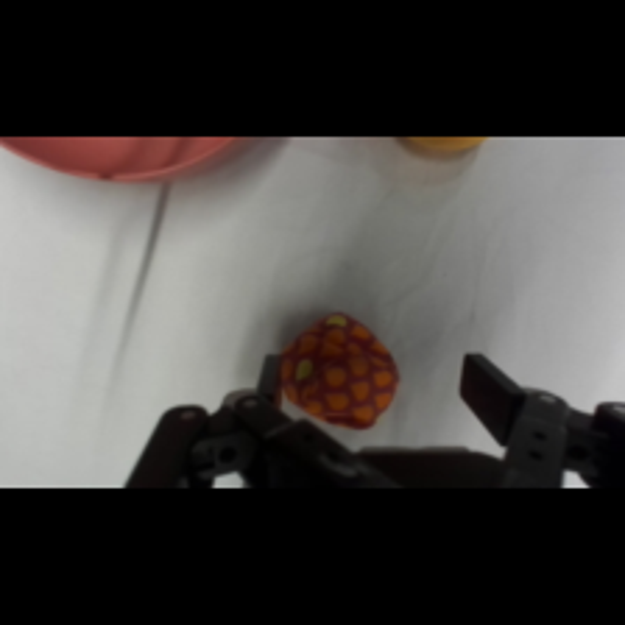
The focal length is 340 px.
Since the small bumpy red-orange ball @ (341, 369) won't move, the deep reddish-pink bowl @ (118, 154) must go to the right in the image to meet it.
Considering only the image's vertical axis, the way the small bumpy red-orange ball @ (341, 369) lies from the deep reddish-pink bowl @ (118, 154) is down.
